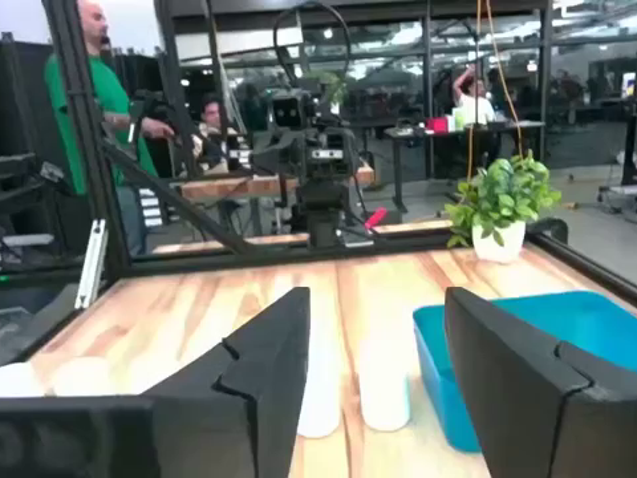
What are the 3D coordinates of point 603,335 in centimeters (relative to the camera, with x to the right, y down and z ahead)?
(27.5, 9.3, 39.8)

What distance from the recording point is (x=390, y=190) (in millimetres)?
4272

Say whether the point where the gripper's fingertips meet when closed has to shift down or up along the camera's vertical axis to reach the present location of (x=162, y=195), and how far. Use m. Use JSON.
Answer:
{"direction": "up", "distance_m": 0.092}

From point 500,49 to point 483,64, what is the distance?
24.4 cm

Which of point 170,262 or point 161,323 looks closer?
point 161,323

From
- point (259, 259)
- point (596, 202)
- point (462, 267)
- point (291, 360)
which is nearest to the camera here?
point (291, 360)

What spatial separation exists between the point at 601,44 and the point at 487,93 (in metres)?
1.26

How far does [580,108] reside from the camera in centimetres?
414.0

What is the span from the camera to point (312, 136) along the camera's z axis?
23.11 inches

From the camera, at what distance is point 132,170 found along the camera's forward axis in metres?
0.74

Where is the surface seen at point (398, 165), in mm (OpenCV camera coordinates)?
(733, -669, 3884)

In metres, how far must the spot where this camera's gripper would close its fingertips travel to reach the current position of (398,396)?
0.28

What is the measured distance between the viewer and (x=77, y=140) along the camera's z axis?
2.318 ft

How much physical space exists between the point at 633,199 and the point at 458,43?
2.10m

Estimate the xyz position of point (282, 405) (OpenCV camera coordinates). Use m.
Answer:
(-0.006, 0.030, 0.079)

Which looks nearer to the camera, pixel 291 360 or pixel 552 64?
pixel 291 360

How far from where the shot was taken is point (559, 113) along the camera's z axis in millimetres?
4186

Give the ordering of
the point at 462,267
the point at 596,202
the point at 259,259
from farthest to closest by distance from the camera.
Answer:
the point at 596,202 → the point at 259,259 → the point at 462,267

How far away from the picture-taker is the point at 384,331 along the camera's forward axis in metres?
0.51

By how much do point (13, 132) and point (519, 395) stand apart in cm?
346.9

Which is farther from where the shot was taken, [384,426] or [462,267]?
[462,267]

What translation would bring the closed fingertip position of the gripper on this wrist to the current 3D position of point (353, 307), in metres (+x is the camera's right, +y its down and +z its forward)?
(0.030, 0.074, 0.475)

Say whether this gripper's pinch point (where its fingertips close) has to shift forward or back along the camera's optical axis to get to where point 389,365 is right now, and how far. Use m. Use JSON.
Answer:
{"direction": "forward", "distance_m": 0.269}

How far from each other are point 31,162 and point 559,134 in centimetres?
464.0

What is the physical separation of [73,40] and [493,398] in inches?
31.11

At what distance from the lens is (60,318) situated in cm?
64.2

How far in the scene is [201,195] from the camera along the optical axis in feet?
5.73
